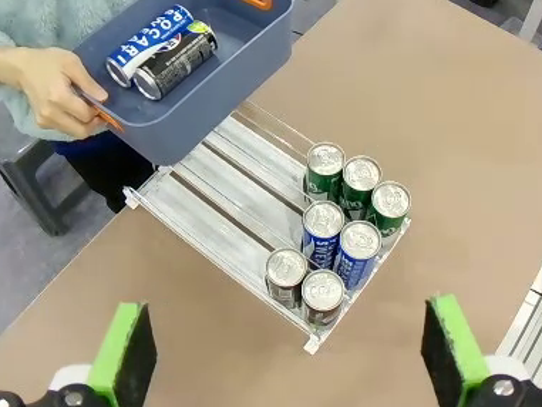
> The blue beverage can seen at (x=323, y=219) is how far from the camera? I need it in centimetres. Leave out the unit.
63.4
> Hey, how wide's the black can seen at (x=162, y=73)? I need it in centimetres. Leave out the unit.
5.0
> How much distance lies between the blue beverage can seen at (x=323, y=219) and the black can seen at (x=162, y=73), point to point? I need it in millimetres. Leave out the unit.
275
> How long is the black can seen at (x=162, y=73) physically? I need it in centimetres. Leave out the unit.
12.1
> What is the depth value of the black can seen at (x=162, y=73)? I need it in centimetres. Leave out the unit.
63.8
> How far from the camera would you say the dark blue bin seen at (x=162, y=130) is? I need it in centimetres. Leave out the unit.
56.1
